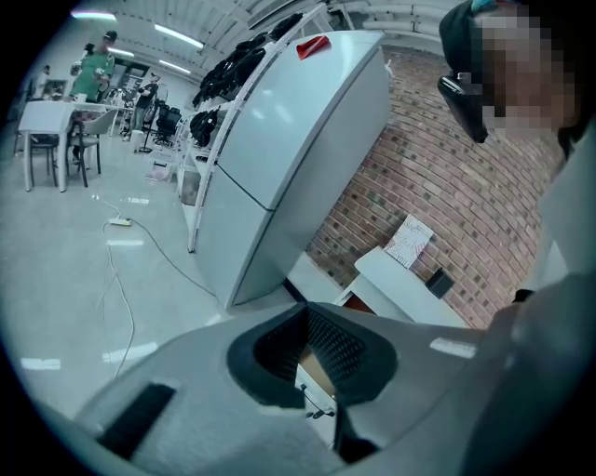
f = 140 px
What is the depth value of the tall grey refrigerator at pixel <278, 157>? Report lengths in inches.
17.1 in
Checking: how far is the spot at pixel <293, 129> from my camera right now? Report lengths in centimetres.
39.8 cm
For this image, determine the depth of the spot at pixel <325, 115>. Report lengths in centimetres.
36.1 cm
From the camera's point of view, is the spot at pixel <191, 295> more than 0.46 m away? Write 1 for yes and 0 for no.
1
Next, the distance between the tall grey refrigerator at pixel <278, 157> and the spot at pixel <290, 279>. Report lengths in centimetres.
95.9 cm
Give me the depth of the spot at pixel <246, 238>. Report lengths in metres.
0.534 m
